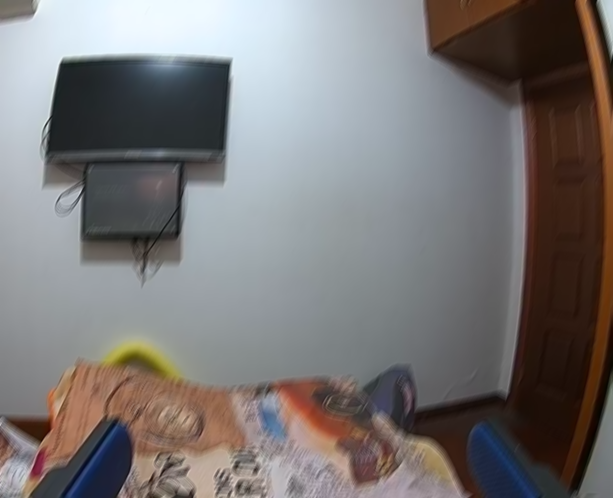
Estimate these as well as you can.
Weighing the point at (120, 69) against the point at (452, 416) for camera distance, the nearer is the point at (120, 69).
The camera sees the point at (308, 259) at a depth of 1.77 m.
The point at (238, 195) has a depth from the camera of 1.66 m.
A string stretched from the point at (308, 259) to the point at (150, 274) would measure 0.68 m.
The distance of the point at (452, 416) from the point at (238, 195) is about 1.70 m.
